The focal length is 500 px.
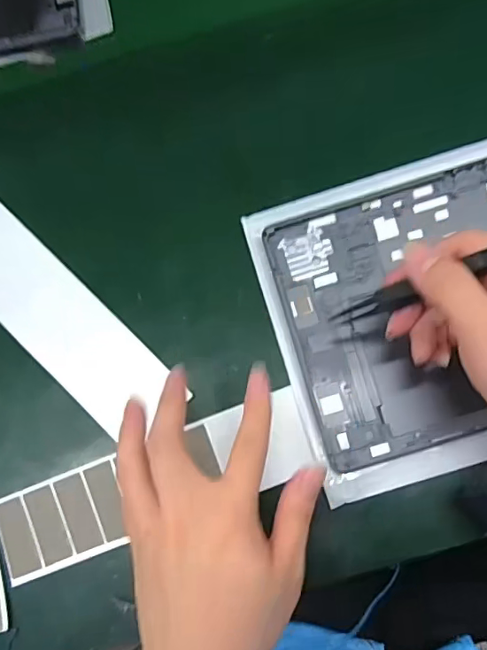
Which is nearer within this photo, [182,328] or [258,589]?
[258,589]

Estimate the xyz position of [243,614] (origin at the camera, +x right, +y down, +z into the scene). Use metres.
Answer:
(0.000, 0.137, 0.214)

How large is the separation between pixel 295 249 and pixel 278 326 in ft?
0.174

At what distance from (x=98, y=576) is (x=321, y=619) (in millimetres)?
174

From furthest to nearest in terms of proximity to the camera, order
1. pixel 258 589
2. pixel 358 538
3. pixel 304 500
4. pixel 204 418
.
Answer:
1. pixel 204 418
2. pixel 358 538
3. pixel 304 500
4. pixel 258 589

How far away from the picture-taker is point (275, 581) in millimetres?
225

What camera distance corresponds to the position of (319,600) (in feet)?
1.196

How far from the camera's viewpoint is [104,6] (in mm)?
445

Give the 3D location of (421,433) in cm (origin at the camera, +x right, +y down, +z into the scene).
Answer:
(11.3, 7.0, 29.3)

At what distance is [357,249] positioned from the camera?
13.13 inches

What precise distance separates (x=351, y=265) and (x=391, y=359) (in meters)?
0.067

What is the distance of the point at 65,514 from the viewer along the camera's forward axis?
0.328 m

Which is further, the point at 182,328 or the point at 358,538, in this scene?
the point at 182,328

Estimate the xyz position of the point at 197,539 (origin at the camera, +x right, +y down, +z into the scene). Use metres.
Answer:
(-0.021, 0.105, 0.229)

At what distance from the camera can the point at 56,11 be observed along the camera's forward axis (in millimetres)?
447

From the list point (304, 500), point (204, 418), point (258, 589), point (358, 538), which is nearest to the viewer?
point (258, 589)

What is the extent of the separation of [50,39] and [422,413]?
1.263 feet

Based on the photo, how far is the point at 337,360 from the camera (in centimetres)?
31.7

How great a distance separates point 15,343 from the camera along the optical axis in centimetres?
36.8

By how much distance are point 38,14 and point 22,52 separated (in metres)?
0.034

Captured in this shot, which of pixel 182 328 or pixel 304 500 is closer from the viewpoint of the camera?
pixel 304 500

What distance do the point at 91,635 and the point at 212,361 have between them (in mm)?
199

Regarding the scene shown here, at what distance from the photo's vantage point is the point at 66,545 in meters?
0.322
